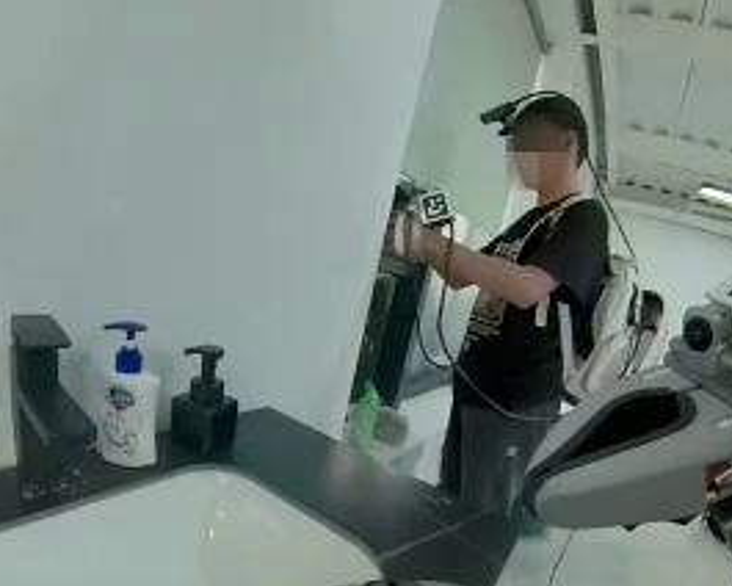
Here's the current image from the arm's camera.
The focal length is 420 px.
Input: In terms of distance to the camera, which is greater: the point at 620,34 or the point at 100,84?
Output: The point at 620,34.
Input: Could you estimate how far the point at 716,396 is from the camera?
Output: 0.153m.
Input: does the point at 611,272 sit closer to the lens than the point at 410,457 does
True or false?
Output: True.
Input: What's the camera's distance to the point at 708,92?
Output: 2.242m.
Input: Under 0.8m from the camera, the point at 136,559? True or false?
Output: True.
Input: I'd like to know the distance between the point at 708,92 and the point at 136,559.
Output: 3.553m.
